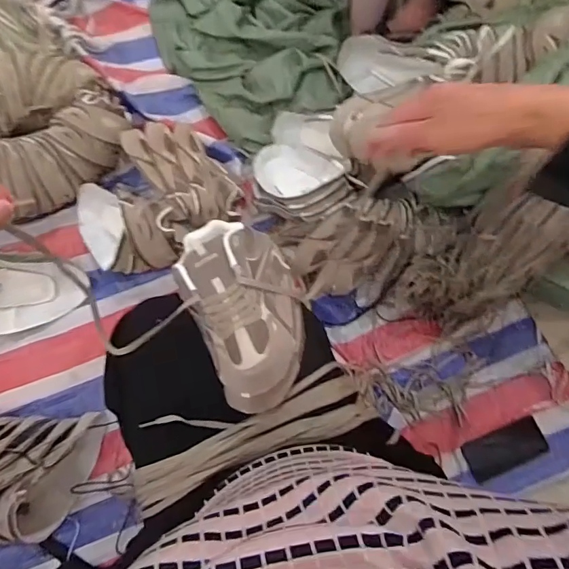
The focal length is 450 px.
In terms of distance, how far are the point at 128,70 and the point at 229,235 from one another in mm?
806

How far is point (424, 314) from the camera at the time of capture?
0.959m

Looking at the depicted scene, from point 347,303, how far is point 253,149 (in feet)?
1.410

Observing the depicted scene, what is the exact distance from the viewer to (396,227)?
88.6 cm

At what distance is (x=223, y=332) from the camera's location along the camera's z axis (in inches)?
22.20

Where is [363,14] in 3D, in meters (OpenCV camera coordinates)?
(0.200, -0.683, 1.148)

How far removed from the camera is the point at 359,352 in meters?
0.942

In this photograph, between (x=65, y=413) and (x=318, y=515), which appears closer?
(x=318, y=515)

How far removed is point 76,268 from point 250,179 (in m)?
0.429

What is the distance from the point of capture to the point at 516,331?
93.6cm

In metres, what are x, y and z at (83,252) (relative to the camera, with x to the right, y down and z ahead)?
(-0.449, -0.072, 1.011)

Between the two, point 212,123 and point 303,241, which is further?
point 212,123

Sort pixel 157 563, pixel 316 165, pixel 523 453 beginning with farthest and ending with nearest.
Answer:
pixel 316 165
pixel 523 453
pixel 157 563

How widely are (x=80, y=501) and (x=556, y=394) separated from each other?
930 millimetres

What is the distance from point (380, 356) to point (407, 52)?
1.932ft

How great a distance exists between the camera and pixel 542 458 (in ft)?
2.848

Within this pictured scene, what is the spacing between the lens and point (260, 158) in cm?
106.9

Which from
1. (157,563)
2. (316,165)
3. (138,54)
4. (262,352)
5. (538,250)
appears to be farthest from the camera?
(138,54)

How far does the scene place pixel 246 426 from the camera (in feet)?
1.833

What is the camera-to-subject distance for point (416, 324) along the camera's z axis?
3.125 feet

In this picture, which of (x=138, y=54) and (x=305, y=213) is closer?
(x=305, y=213)

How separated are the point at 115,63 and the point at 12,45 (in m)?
0.243

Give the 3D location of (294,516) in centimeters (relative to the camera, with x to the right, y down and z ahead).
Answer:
(0.6, 15.3, 29.9)
